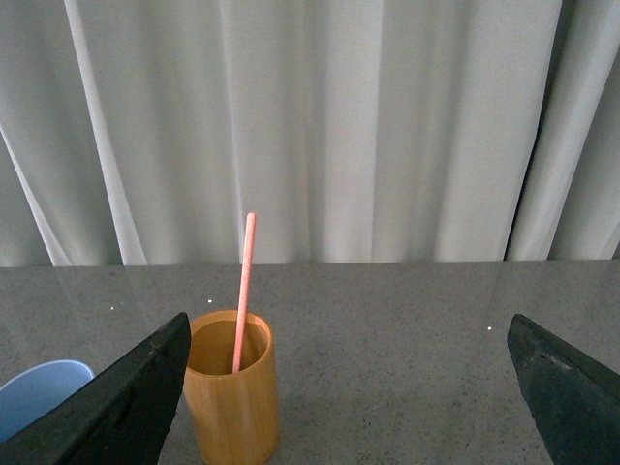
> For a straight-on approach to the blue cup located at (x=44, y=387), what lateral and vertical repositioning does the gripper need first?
Left 0.237 metres, down 0.206 metres.
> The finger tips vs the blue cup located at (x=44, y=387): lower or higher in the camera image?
Higher.
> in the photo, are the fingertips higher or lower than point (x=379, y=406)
Higher.
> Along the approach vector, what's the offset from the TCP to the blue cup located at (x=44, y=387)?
~0.143 metres.
